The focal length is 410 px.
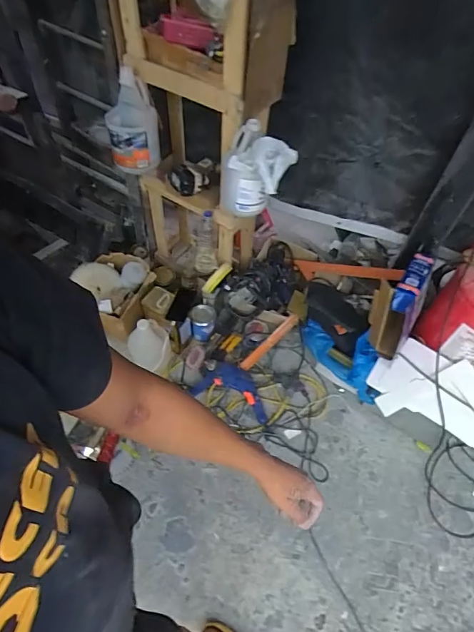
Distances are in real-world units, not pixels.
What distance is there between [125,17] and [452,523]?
1.82m

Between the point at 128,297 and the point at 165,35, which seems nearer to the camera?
the point at 165,35

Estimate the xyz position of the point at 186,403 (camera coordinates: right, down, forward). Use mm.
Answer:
(-61, 106, 494)

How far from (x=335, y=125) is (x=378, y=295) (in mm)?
573

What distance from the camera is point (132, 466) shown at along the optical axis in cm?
142.5

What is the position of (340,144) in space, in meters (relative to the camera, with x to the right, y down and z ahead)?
(0.351, -0.581, 1.377)

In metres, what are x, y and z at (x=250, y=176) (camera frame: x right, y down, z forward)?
(0.036, -0.381, 1.112)

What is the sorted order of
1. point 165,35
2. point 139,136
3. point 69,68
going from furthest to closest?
point 69,68 → point 139,136 → point 165,35

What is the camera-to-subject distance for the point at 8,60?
1.14 metres

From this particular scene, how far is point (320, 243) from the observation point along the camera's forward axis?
2060 mm

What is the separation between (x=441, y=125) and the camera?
1241mm

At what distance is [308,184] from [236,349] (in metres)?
0.70

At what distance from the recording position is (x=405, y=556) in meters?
1.32

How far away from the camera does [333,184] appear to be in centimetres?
150.2

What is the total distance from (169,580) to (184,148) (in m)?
1.51

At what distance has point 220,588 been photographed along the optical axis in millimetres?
1250

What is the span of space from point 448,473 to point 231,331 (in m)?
0.96

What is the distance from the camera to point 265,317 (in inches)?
64.78

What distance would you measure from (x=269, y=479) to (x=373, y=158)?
120.1cm

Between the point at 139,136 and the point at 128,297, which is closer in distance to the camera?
the point at 139,136

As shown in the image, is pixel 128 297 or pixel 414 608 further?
pixel 128 297

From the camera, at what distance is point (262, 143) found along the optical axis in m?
1.07

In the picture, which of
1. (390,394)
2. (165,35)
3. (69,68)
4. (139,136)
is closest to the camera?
(165,35)
